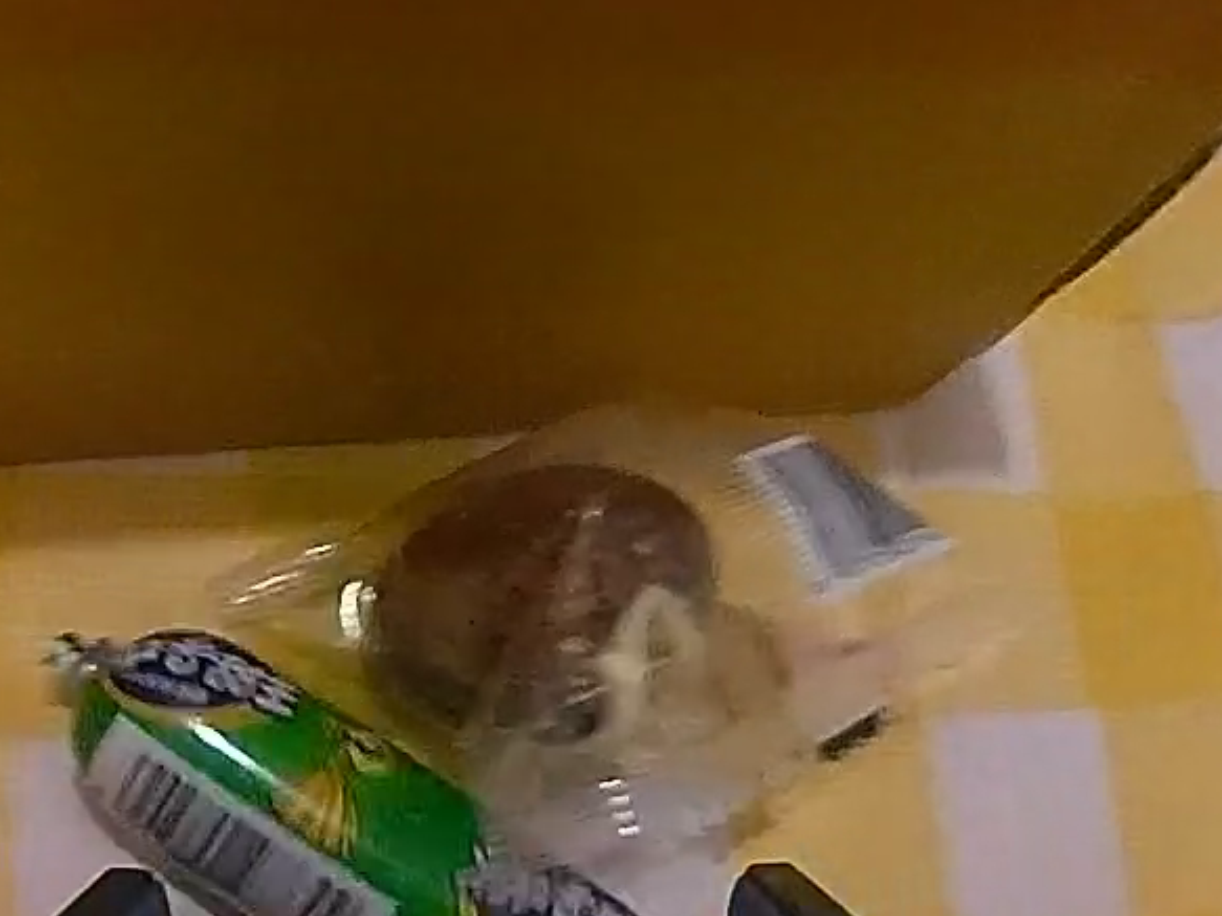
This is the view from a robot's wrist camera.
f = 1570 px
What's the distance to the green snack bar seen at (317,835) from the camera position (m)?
0.153
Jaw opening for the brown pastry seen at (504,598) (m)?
0.033
